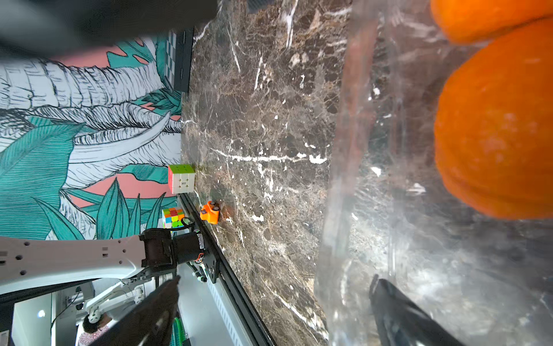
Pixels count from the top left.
I'd like to know which is nearer the camera: the spot at (x=81, y=136) or the spot at (x=283, y=292).
The spot at (x=283, y=292).
How far back from the lens is the spot at (x=190, y=146), in meters?
Roughly 0.538 m.
Checking: how far is the spot at (x=372, y=151) from my camera right now, in meters?
Roughly 0.148 m.
What's the depth to the spot at (x=142, y=199), in meters?
Roughly 0.667 m.
how far away is the spot at (x=456, y=252) from the camera in this shot
Measure in meters.
Roughly 0.113 m.
the depth at the spot at (x=501, y=236), in meters?
Roughly 0.099 m.
Can you measure the spot at (x=283, y=292) to the spot at (x=142, y=199), in meters?
Roughly 0.630 m.
